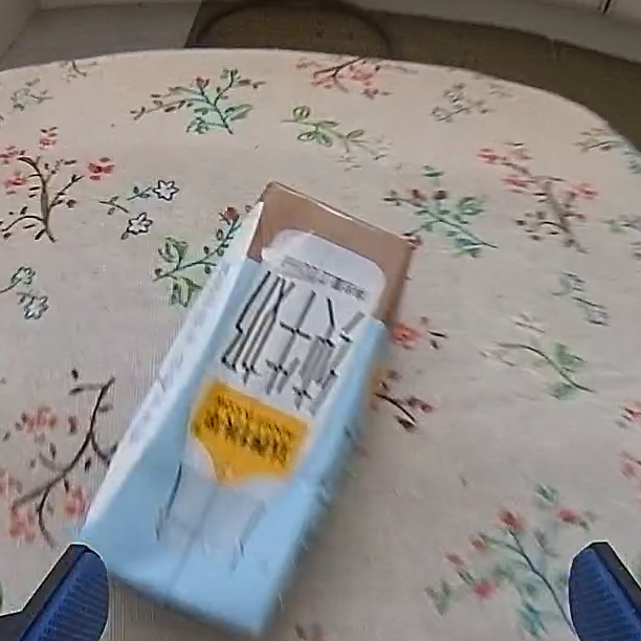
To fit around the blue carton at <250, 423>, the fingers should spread 5.3 centimetres.
